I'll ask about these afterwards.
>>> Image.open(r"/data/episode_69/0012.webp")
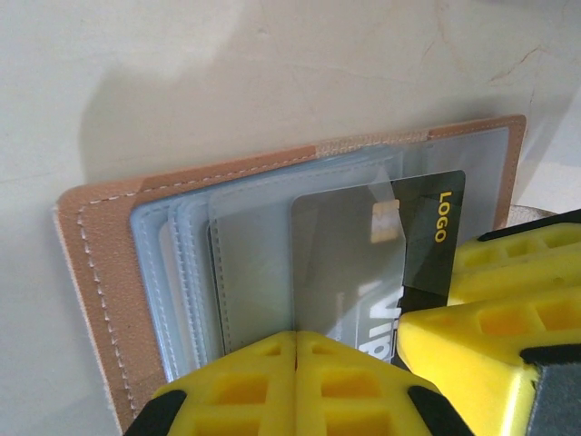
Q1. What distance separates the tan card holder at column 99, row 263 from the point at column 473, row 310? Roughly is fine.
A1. Around 91mm.

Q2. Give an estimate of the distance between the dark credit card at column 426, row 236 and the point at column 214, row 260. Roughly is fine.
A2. Around 64mm.

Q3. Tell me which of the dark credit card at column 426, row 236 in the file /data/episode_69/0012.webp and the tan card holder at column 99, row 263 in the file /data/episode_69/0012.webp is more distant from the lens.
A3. The dark credit card.

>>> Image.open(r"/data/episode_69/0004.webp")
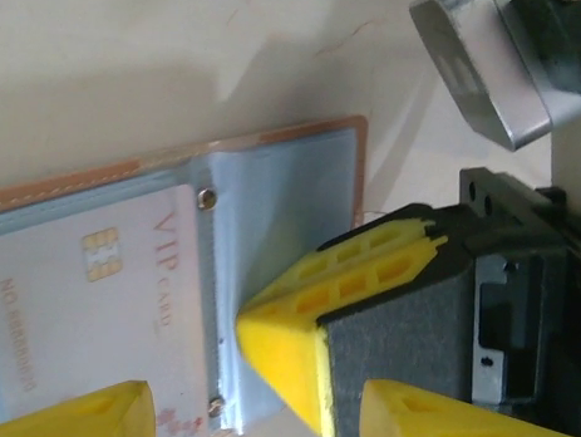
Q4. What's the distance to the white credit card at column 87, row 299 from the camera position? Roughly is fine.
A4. Around 113mm.

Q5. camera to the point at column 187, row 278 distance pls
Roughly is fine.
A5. Around 136mm.

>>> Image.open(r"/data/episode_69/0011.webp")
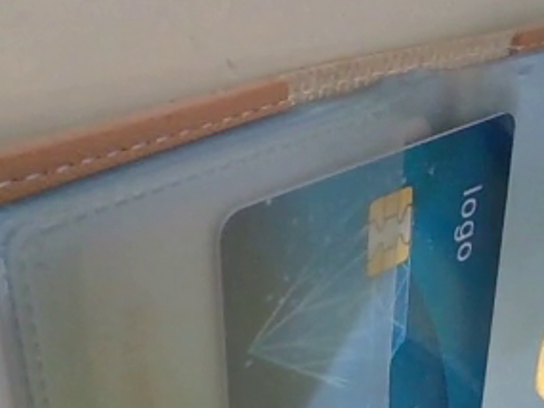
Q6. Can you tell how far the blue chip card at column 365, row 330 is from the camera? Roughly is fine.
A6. Around 104mm.

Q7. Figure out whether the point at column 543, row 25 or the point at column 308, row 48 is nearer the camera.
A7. The point at column 308, row 48.

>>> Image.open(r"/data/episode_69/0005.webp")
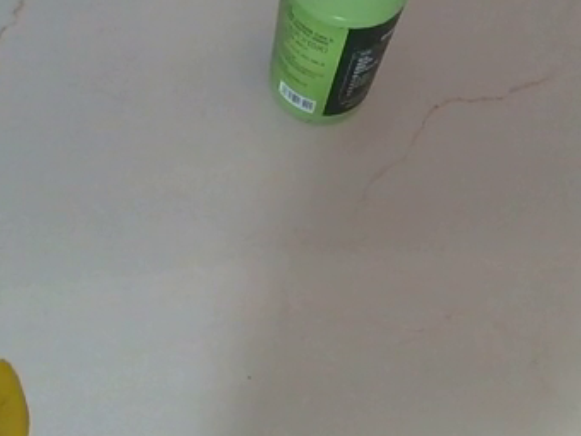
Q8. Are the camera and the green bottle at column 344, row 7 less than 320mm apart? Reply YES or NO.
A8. YES.

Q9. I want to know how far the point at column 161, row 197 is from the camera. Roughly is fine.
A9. Around 297mm.

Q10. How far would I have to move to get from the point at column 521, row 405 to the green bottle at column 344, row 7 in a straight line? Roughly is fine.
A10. Around 181mm.

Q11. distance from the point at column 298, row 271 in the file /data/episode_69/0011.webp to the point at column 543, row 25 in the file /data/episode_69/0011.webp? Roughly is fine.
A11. Around 60mm.

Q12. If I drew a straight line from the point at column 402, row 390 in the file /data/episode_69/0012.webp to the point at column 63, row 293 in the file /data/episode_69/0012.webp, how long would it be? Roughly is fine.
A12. Around 67mm.

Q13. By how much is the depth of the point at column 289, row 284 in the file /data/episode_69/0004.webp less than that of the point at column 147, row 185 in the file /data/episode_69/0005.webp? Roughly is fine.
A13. 144mm.

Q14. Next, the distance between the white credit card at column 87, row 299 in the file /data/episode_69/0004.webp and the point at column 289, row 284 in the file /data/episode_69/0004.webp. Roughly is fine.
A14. Around 62mm.

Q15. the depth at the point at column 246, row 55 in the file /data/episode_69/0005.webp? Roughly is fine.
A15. Around 323mm.

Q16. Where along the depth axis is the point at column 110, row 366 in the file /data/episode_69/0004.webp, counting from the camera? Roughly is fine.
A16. Around 122mm.

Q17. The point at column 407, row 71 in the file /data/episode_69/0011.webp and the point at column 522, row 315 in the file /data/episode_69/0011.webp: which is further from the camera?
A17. The point at column 522, row 315 in the file /data/episode_69/0011.webp.

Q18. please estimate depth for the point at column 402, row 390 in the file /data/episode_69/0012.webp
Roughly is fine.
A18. Around 63mm.

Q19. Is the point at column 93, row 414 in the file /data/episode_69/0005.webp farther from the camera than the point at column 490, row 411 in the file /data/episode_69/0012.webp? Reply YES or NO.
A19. YES.

